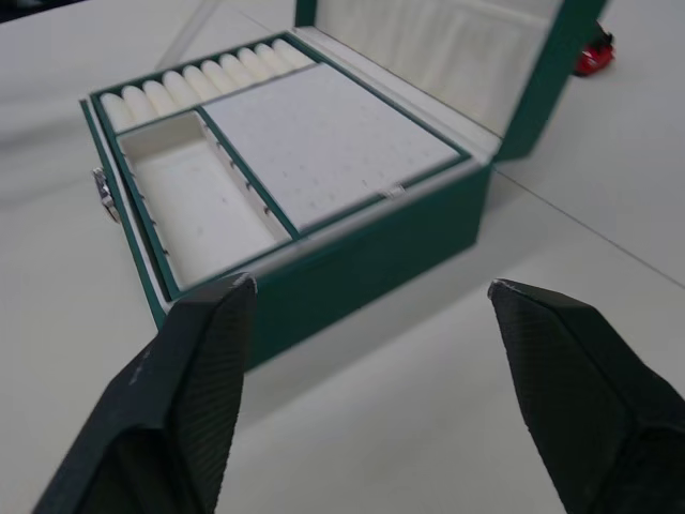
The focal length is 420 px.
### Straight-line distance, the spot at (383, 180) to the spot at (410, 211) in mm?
20

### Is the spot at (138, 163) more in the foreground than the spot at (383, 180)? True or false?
False.

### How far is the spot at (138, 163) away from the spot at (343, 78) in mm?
143

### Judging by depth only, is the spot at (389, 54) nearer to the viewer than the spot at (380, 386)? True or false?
False.

